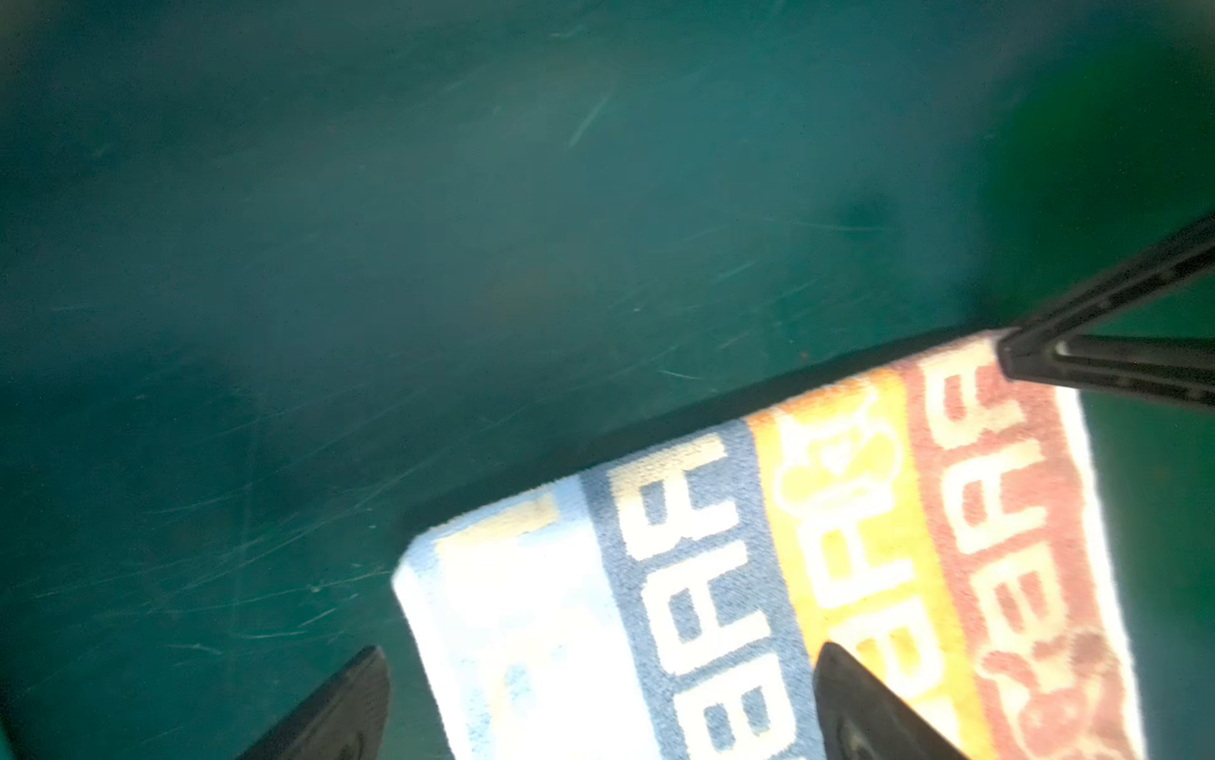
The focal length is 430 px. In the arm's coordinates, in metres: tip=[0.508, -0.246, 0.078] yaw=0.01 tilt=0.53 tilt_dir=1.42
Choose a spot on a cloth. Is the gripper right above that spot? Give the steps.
Cloth: pixel (626, 608)
Going straight down, the gripper lands at: (583, 560)
Gap right in the image ≈ 0.016 m
Gap up in the image ≈ -0.016 m
Image right, in the arm's axes = (cos(yaw), sin(yaw)) = (cos(0.01), sin(0.01)) = (1.000, 0.010)
Image up, in the arm's axes = (-sin(yaw), cos(yaw)) = (-0.010, 1.000)
Move = gap right × image right + gap up × image up = 0.016 × (1.000, 0.010) + (-0.016) × (-0.010, 1.000) = (0.016, -0.016) m
Target = tip + move = (0.508, -0.246) + (0.016, -0.016) = (0.524, -0.262) m
Distance to move = √(0.016² + (-0.016)²) = 0.023 m
Lined up (within 0.02 m)? 0.023 ≥ 0.02, so no
